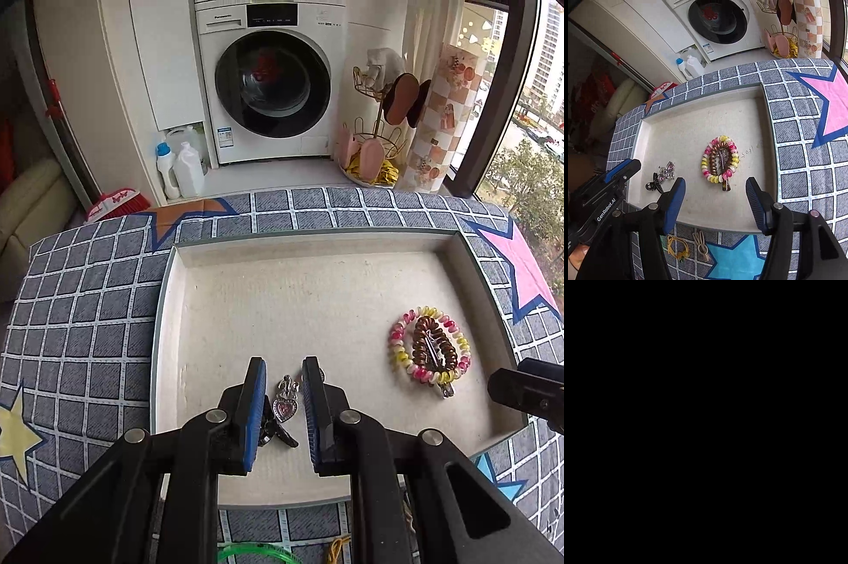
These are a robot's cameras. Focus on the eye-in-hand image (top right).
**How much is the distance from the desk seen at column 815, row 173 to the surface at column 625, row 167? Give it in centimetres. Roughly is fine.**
26

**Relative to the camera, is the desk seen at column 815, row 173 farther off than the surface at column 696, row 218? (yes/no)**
No.

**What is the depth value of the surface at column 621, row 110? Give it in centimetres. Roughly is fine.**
98

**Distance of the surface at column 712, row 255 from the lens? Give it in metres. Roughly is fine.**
0.15

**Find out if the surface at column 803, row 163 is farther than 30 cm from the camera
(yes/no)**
No.

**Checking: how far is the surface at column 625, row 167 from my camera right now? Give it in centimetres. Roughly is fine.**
16

